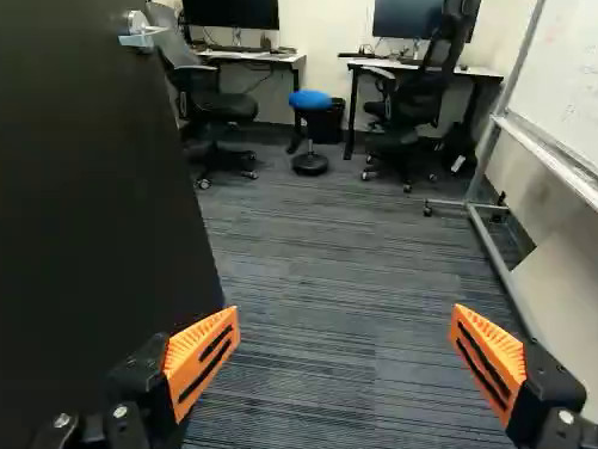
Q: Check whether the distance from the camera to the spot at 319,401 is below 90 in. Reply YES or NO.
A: YES
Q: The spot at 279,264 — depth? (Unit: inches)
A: Approx. 60.0 in
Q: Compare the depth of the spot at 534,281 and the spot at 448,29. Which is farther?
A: The spot at 448,29
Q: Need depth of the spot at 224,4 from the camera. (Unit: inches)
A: Approx. 101.6 in
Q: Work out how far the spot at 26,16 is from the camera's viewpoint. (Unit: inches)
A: Approx. 17.2 in
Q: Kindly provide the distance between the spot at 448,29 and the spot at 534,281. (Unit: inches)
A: Approx. 59.2 in
